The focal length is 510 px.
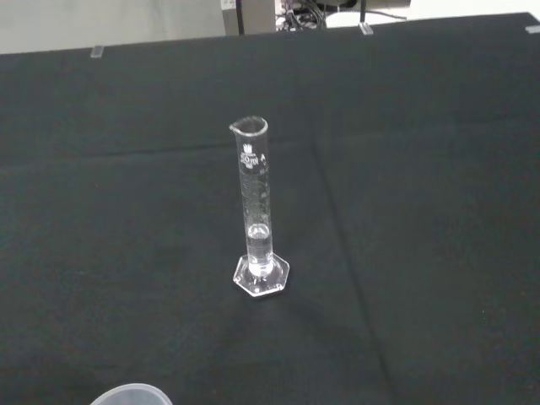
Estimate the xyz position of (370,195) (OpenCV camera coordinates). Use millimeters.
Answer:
(124, -10, 646)

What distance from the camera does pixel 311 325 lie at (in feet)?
1.677

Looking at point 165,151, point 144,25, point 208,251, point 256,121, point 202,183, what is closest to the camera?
point 256,121

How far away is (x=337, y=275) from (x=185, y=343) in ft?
0.571

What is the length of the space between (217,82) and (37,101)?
286mm

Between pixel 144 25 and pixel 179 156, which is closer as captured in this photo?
pixel 179 156

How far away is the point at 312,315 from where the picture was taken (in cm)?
51.9

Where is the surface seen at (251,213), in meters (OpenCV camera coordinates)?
(-0.020, 0.010, 0.479)

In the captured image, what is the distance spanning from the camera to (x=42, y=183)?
0.682m

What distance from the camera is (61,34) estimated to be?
6.270ft

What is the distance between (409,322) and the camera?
1.675 ft

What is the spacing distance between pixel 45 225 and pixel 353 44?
613 millimetres

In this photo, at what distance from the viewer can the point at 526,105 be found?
0.781 meters

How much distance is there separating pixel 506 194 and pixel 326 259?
250mm

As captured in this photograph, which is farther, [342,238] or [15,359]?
[342,238]

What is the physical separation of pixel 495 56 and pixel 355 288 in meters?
0.574

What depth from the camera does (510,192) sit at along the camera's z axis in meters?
0.642

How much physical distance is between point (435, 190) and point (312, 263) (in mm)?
198

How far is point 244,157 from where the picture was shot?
1.421ft

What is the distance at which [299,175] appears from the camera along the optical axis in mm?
678

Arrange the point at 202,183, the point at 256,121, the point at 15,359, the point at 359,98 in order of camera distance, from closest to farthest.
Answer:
the point at 256,121 → the point at 15,359 → the point at 202,183 → the point at 359,98

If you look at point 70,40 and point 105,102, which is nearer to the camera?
point 105,102

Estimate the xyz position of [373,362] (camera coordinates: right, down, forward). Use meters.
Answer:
(0.094, 0.148, 0.481)
